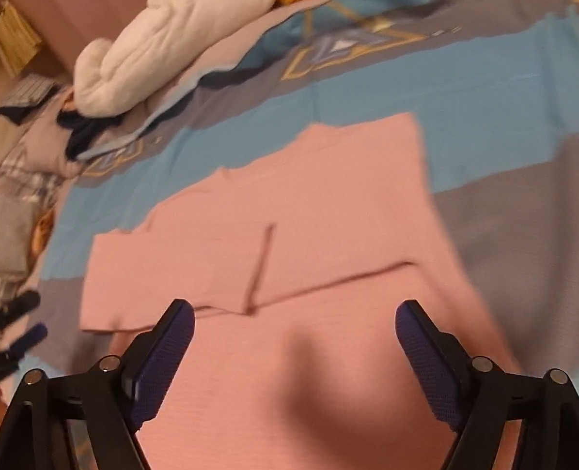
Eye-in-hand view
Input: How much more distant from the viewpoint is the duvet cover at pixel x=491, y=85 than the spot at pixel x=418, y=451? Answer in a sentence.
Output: The duvet cover at pixel x=491, y=85 is 11.8 cm farther back.
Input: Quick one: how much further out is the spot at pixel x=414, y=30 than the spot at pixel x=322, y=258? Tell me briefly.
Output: Roughly 15.0 cm.
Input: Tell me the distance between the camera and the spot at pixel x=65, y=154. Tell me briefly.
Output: Close to 68.3 cm.
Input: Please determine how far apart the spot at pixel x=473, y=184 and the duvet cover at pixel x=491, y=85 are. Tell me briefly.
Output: Close to 15.2 cm.
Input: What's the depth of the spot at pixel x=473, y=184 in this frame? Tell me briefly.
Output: Estimated at 20.1 cm.
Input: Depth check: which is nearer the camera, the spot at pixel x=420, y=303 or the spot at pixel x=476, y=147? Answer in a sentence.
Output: That would be the spot at pixel x=420, y=303.
